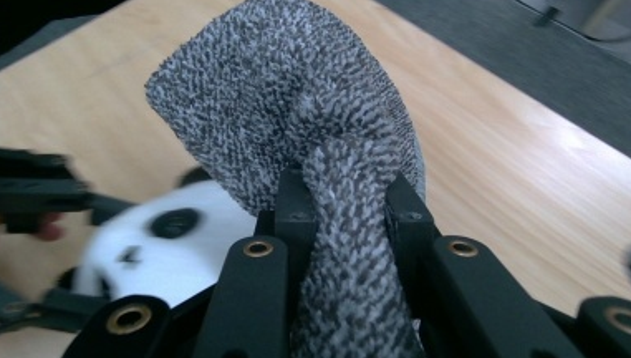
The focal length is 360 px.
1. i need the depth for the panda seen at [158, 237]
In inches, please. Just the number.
7.1
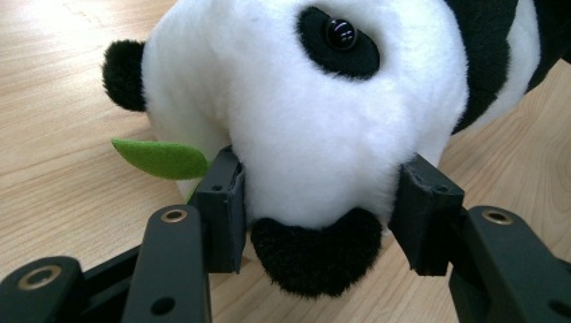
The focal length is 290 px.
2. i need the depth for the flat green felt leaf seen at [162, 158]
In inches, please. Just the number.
4.1
